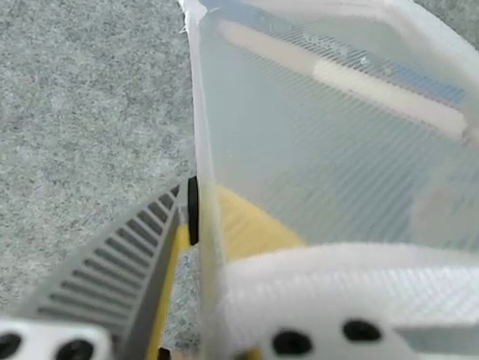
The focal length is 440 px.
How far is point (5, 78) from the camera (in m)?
0.245
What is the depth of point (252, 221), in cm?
10.9
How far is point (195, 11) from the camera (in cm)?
24.5
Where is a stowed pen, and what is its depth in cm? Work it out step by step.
Position in the image: (385, 83)
Endpoints: (202, 5), (466, 117)
Apparent span = √((466 - 202)² + (117 - 5)²) = 287 px
True span ≈ 16.8 cm
Distance = focal length · true span / apparent span = 440 · 16.8 / 287 = 25.8 cm
